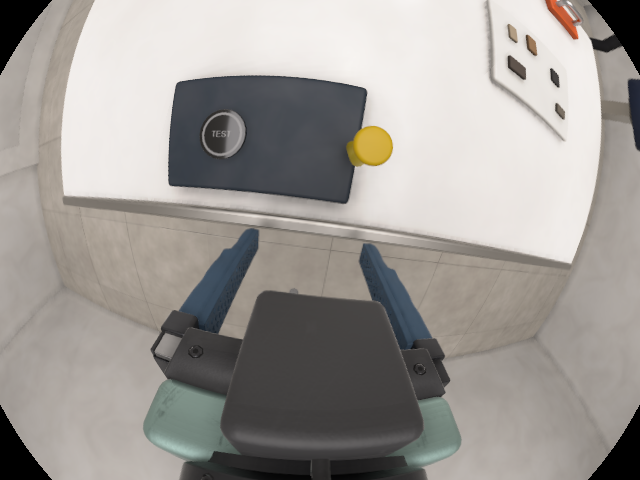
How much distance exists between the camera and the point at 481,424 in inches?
31.97

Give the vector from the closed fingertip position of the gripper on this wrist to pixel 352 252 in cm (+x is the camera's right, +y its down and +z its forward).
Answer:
(16.1, 5.4, 84.4)

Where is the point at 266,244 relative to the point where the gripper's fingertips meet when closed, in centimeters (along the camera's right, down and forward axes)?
(-24.1, 1.6, 81.8)

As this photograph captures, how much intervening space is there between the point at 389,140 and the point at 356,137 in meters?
0.02

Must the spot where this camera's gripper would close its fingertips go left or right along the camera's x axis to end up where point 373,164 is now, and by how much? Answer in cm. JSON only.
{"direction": "right", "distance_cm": 3.3}

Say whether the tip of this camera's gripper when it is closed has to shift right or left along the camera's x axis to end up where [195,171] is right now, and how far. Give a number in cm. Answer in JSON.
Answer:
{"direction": "left", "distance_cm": 9.5}

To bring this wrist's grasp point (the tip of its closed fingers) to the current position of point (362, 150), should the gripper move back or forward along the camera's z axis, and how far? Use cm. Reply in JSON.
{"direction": "back", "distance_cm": 7.5}

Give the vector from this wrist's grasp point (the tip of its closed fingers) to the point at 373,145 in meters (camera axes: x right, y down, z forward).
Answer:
(0.033, -0.049, -0.076)

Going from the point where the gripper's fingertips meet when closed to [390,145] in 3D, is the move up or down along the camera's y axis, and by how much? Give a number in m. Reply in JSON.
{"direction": "up", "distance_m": 0.049}

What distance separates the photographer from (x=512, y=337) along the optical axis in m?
1.48

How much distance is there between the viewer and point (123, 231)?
3.061 feet

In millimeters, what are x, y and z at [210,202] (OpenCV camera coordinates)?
(-101, -35, 181)

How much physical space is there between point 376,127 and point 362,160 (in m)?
0.02

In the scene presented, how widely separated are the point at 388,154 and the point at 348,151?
4.8cm

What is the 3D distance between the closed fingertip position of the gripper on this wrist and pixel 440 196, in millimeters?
132

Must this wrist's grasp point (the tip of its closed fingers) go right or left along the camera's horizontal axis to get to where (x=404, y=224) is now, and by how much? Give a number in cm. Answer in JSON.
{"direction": "right", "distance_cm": 8.7}

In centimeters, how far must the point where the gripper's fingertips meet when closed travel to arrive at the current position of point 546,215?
34.1

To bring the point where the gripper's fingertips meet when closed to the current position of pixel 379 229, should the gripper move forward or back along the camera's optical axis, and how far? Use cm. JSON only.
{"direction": "forward", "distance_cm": 2.3}

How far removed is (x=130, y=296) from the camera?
1133 millimetres

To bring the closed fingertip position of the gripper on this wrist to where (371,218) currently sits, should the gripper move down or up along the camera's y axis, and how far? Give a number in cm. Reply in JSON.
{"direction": "up", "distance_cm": 2.4}
